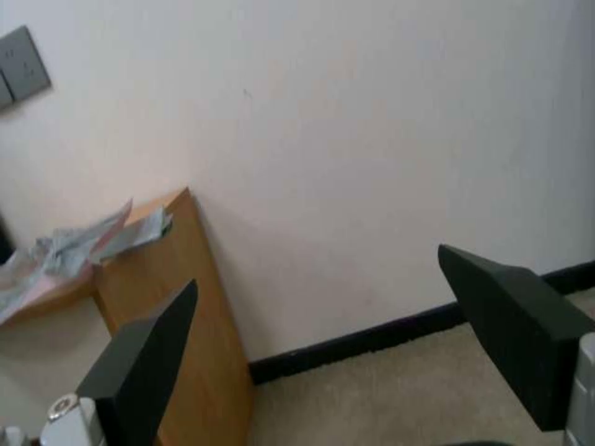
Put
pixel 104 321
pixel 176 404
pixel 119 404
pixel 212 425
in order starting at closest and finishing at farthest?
1. pixel 119 404
2. pixel 104 321
3. pixel 176 404
4. pixel 212 425

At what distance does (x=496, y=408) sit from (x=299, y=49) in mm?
641

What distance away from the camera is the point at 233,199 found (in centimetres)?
66.9

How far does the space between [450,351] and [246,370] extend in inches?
19.53

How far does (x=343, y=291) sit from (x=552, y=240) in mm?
467

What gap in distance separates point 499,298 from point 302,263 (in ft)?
2.029

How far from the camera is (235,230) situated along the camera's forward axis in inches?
27.17

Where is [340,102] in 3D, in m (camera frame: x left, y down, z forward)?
(-0.085, -0.182, 0.599)

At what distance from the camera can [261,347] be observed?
2.558 feet

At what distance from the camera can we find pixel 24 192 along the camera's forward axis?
2.254 ft

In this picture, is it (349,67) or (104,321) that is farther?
(349,67)

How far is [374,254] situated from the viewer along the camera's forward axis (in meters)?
0.689

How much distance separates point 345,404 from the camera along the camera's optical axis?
681mm

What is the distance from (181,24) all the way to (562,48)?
713 mm

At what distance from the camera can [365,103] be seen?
0.597m

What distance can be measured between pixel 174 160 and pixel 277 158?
8.85 inches

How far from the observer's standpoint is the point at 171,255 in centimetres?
54.3

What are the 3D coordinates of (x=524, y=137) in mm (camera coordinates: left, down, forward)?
(-453, -130, 597)

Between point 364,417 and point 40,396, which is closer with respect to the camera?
point 40,396

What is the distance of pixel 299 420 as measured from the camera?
68.6 centimetres

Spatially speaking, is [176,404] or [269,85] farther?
[269,85]

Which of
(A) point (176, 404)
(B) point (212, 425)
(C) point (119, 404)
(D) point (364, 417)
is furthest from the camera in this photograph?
(D) point (364, 417)

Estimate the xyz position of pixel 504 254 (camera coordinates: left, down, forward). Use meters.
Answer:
(-0.466, 0.052, 0.673)
